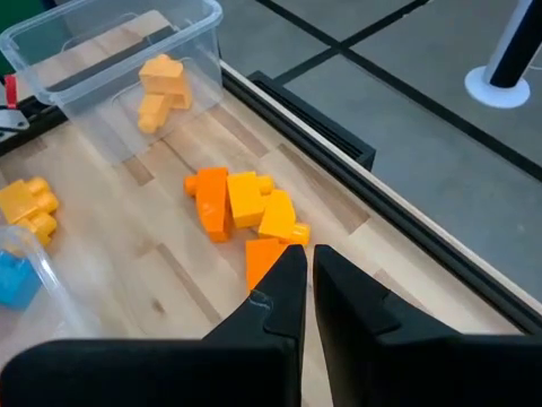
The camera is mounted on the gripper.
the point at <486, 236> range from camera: 133.8 centimeters
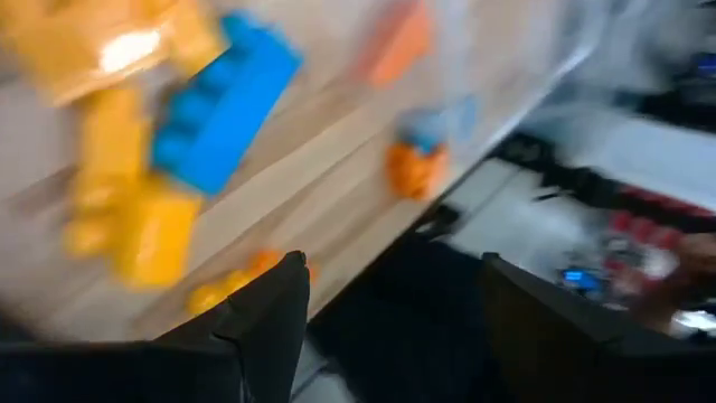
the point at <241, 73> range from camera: 25.4 centimeters
